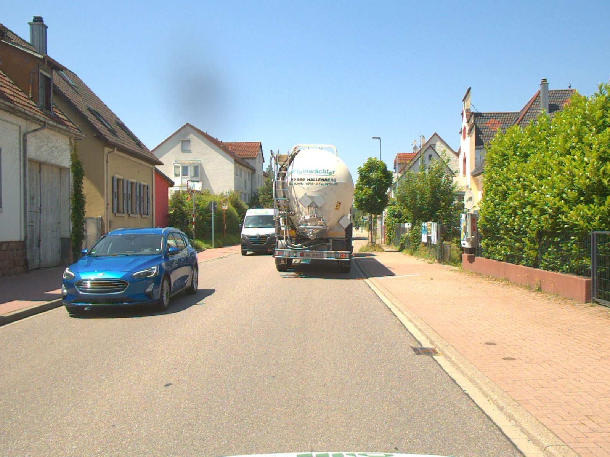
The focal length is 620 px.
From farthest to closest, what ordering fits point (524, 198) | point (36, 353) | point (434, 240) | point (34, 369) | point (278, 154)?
point (434, 240) → point (278, 154) → point (524, 198) → point (36, 353) → point (34, 369)

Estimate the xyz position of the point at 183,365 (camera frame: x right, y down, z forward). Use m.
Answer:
(-1.35, 1.45, 6.83)

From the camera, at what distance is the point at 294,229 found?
18.6 m

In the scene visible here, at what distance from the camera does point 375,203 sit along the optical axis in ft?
114

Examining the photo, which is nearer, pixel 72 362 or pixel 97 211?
pixel 72 362

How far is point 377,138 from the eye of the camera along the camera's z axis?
163 ft

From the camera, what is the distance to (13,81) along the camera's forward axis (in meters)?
19.8

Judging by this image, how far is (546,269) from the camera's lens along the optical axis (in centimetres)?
1356

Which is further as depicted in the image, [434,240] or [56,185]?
[434,240]

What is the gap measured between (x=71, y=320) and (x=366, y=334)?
5.29m

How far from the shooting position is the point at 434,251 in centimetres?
2623

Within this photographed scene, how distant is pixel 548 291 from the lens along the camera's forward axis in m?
13.1

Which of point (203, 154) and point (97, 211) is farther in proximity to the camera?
point (203, 154)

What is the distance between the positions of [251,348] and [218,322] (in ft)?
6.46

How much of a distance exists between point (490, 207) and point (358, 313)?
7.54m

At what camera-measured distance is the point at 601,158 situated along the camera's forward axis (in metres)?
11.8

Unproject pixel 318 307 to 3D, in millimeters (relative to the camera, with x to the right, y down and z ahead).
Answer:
(260, 1440, 11763)

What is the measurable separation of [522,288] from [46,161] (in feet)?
49.7

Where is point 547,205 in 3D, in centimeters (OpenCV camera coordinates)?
(534, -48, 1350)

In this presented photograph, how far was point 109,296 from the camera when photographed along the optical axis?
10.9 meters

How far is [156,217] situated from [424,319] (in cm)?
2861

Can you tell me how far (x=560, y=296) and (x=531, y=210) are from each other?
7.40ft

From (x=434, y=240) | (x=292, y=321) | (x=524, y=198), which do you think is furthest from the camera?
(x=434, y=240)
